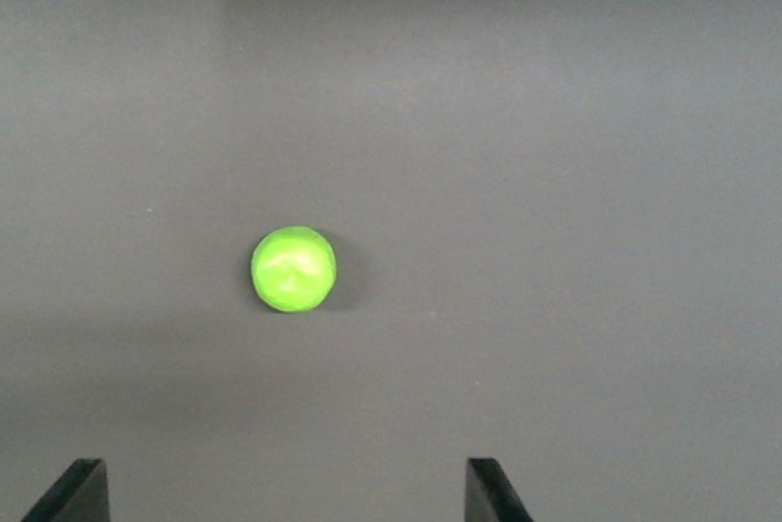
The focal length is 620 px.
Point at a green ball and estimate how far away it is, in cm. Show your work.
Location: (295, 257)
Edges: (251, 269), (335, 269)
Size in the image = 335 - 251 = 84 px
True size ≈ 7.4 cm
Distance = focal length · true size / size in the image = 620 · 7.4 / 84 = 54.6 cm
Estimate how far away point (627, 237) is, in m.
0.59
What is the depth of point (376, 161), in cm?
57.9
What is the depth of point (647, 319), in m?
0.61
